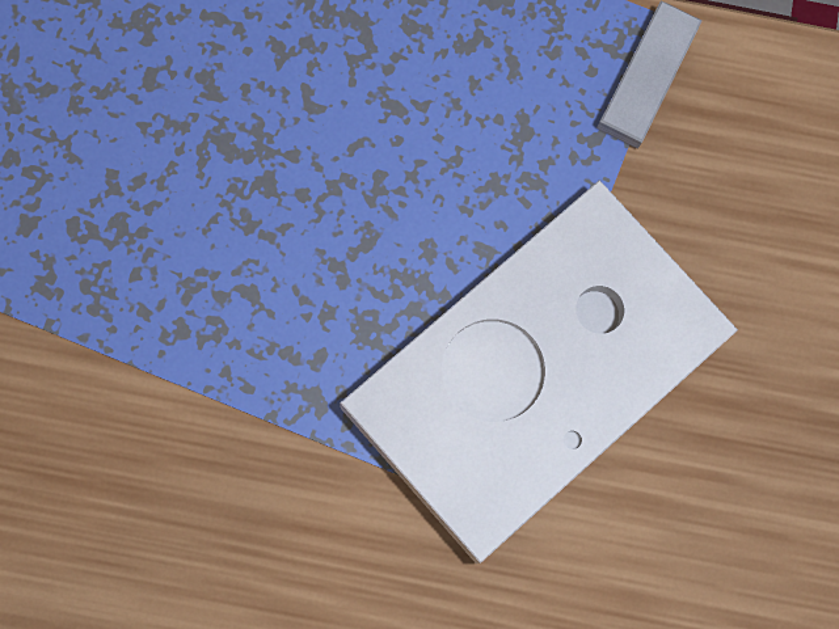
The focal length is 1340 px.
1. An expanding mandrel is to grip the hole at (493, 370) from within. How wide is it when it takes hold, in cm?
Around 3.6 centimetres.
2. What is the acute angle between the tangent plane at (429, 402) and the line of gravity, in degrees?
Around 90 degrees.
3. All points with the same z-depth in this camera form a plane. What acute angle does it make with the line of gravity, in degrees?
Around 79 degrees.
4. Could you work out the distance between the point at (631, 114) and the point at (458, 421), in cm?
Around 13.2 centimetres.
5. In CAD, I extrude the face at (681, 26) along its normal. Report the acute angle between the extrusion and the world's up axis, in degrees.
Around 0 degrees.
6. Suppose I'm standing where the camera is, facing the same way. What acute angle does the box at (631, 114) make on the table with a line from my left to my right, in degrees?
Around 63 degrees.
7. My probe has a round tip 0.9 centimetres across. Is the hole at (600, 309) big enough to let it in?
Yes.
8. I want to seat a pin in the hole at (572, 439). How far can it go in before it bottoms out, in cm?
Around 0.3 centimetres.
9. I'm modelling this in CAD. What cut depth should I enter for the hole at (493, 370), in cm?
Around 0.5 centimetres.
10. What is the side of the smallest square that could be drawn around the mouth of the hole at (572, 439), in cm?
Around 0.7 centimetres.
